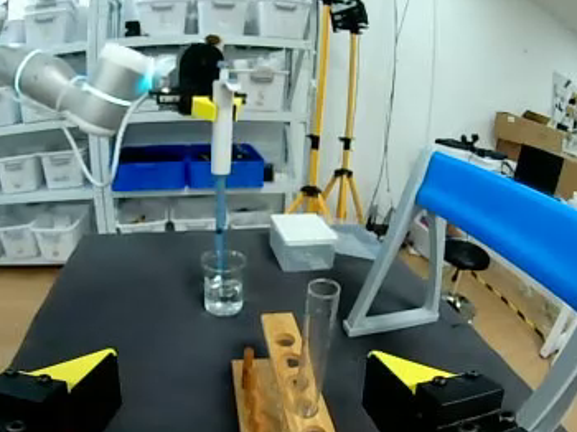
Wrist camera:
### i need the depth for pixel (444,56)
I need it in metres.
about 2.551 m

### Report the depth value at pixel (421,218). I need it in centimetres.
about 259.8 cm

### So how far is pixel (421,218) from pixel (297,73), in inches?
about 56.1 in

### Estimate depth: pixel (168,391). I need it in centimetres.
about 34.8 cm

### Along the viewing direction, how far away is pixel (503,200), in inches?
about 11.4 in

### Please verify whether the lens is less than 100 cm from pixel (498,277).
no

